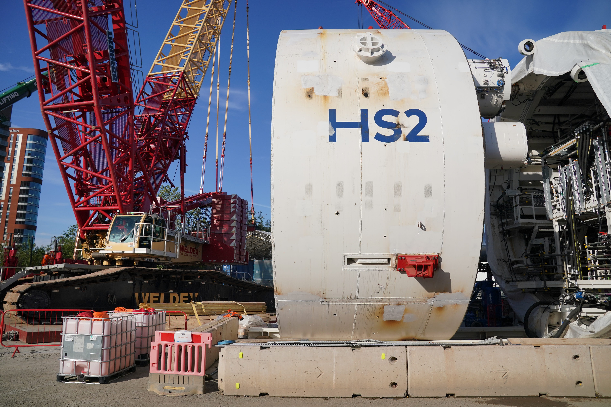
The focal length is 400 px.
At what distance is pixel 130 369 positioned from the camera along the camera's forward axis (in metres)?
8.21

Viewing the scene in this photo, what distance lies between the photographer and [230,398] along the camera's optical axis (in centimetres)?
627

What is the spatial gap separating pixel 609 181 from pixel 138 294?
50.3 ft

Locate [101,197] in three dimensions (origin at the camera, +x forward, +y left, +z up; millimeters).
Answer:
(22188, 11375, 321)

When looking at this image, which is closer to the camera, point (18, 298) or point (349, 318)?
point (349, 318)

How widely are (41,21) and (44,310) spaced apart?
1482cm

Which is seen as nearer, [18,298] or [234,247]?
[18,298]

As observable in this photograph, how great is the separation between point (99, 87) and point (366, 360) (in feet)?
68.3

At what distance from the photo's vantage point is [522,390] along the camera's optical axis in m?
6.31

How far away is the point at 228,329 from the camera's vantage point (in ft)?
29.3

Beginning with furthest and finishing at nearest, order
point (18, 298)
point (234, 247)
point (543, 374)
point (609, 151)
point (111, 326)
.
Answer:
point (234, 247)
point (18, 298)
point (609, 151)
point (111, 326)
point (543, 374)

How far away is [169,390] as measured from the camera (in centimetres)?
664

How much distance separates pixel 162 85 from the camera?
27.2 m

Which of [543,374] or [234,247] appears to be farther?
[234,247]

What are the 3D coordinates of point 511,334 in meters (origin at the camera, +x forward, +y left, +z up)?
(11.37, -5.88, -3.76)

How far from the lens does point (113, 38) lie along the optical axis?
21750 millimetres

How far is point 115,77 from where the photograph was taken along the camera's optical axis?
20.6 meters

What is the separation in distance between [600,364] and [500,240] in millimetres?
7118

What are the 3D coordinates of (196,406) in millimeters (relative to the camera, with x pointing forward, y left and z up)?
(5879, 1614, -3012)

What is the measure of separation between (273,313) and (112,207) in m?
10.3

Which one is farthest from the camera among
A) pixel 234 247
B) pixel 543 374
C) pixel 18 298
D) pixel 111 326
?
pixel 234 247

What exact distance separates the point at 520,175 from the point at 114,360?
13.3 m

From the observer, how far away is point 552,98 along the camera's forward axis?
38.5ft
